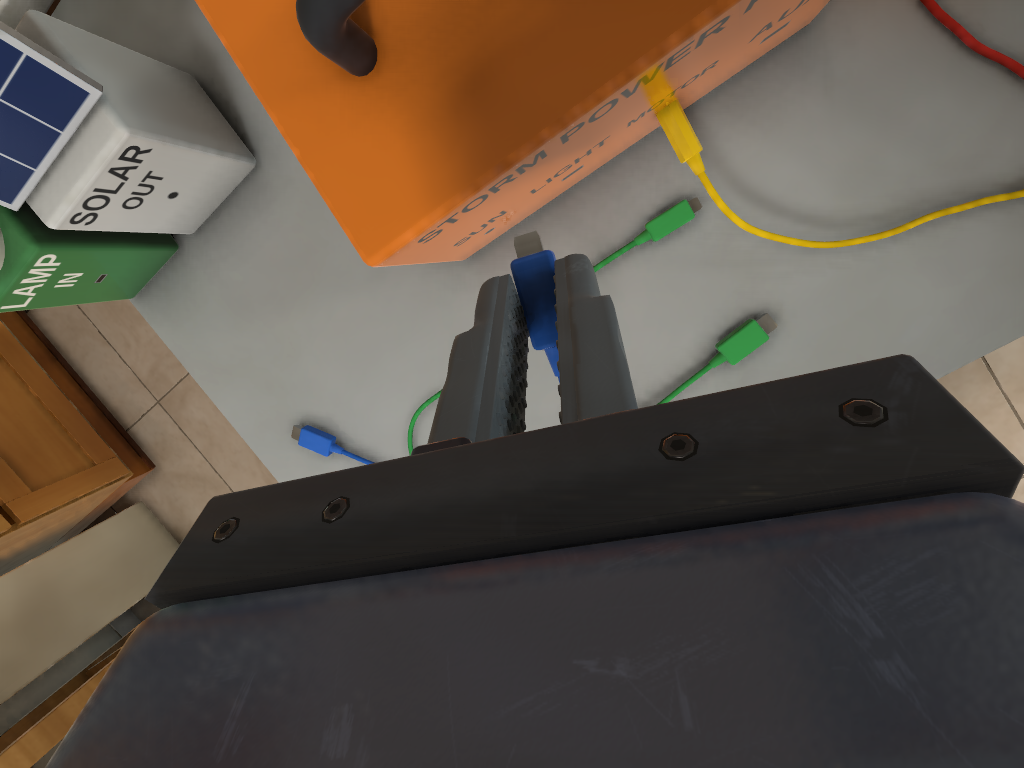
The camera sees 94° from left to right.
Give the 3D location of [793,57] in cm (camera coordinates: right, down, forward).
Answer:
(16.9, -19.6, 28.8)

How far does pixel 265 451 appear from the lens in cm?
44.1

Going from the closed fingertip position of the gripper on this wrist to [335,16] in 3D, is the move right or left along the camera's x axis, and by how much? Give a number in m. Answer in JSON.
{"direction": "left", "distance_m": 0.067}

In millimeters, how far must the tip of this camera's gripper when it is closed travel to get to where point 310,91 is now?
141

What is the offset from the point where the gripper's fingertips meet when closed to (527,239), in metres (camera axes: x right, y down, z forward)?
(-0.004, -0.016, -0.004)

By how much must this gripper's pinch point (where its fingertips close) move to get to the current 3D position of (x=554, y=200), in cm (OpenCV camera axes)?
(2.1, -10.0, 18.2)

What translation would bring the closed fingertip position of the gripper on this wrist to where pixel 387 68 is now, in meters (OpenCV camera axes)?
(-0.059, -0.098, 0.040)

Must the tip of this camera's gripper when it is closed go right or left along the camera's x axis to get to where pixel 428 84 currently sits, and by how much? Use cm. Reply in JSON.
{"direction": "left", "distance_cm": 4.3}

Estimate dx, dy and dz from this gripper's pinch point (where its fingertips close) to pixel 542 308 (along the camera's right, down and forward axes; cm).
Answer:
(0.0, 0.5, -0.2)

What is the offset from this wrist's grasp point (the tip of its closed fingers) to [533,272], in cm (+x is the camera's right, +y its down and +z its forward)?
(-0.3, -0.6, -0.5)

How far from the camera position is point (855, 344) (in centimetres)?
32.3

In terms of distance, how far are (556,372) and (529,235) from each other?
0.044 meters

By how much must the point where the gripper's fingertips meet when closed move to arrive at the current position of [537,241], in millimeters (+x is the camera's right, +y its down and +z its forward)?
(-1, -15, -4)

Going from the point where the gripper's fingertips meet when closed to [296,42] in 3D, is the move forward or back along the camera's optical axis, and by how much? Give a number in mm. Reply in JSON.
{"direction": "forward", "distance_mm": 44}

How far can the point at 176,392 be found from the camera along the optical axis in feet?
4.708

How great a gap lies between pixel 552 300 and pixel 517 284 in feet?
0.040

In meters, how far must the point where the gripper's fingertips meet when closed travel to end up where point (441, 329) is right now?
0.233

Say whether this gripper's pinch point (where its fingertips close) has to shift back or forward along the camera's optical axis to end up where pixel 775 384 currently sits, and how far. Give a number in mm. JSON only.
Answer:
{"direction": "back", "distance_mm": 90}

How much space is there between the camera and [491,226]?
292 millimetres
